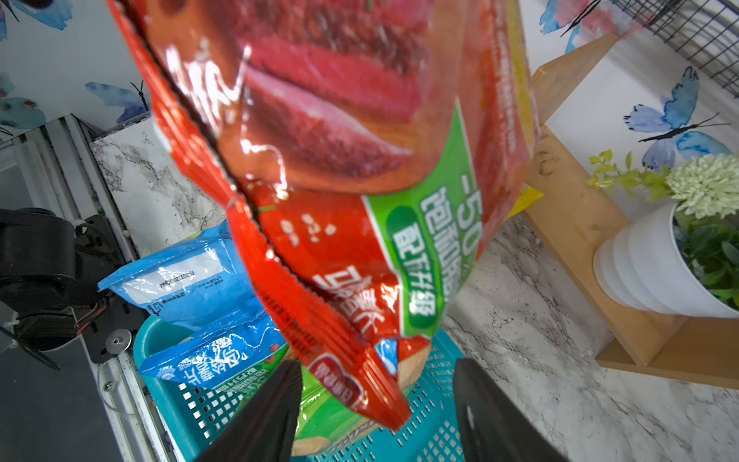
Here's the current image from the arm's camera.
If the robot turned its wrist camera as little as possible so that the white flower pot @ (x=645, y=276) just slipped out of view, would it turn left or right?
left

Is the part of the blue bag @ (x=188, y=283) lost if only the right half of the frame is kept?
yes

